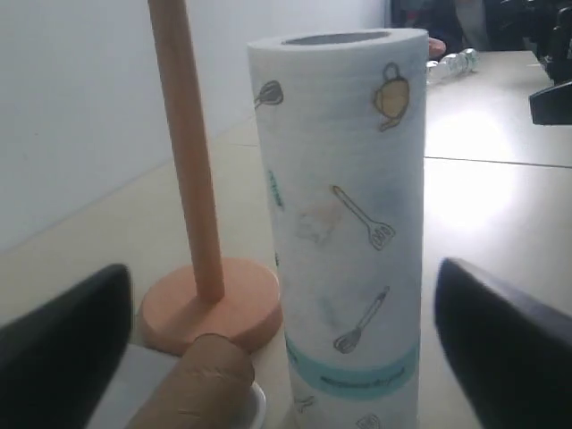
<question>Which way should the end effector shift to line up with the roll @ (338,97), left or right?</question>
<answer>right</answer>
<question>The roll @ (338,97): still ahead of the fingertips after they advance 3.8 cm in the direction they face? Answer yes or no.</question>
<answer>yes</answer>
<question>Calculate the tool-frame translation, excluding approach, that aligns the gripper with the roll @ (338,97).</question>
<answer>right 2.0 cm, up 4.7 cm</answer>
